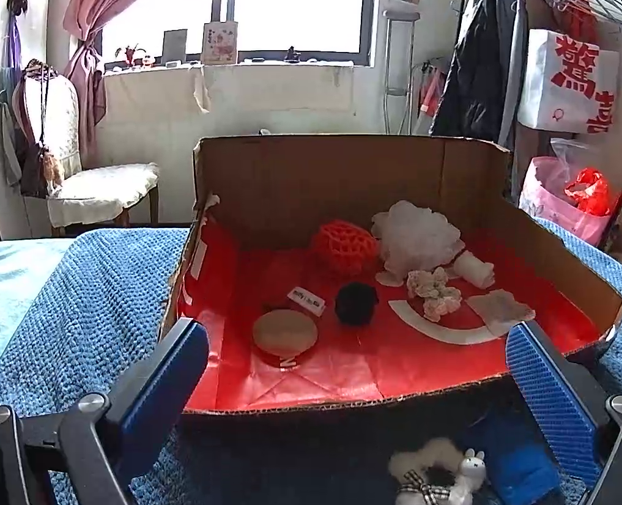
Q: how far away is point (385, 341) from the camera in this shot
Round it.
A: Approximately 31 centimeters.
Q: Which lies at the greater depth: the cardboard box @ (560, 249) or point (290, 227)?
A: Point (290, 227).
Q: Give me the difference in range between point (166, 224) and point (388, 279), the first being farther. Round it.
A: Approximately 163 centimeters.
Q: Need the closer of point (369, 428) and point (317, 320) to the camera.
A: Point (369, 428).
